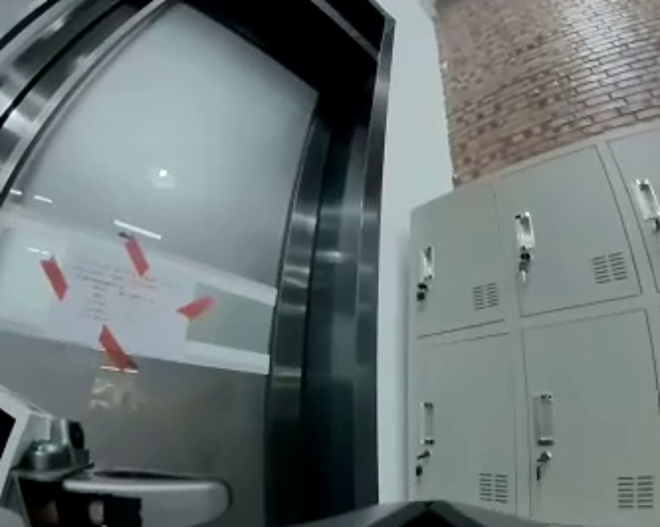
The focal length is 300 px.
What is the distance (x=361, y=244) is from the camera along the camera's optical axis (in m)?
0.811

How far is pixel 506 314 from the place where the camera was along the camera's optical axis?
0.581 meters

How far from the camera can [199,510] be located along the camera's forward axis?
0.505 ft

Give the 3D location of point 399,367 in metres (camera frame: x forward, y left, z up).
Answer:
(0.755, -0.177, -0.275)

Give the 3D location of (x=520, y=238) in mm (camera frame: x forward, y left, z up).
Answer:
(632, -439, 82)

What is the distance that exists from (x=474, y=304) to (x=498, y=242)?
6.67 inches

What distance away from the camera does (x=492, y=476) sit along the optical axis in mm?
442

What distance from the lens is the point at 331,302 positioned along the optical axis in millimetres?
809

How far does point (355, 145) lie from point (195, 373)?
83.3 centimetres

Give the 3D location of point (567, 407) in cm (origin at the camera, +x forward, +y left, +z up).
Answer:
(39.0, -43.4, -25.2)

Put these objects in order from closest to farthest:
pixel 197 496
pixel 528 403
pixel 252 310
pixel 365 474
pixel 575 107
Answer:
pixel 197 496 < pixel 528 403 < pixel 365 474 < pixel 252 310 < pixel 575 107

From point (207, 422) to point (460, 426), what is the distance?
58.0cm

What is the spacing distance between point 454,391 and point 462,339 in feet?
0.419

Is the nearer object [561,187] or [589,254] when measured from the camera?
[589,254]

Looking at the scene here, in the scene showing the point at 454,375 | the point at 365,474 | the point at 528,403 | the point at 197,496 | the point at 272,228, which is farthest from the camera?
the point at 272,228

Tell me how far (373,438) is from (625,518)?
1.818ft

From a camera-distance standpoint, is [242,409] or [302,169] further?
[302,169]

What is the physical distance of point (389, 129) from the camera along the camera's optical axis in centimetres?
118.7

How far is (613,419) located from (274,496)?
0.783 meters

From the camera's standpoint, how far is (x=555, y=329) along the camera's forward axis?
47.6cm

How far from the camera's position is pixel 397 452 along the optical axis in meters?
0.638

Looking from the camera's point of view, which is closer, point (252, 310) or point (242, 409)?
point (242, 409)

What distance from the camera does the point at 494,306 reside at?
0.614 metres
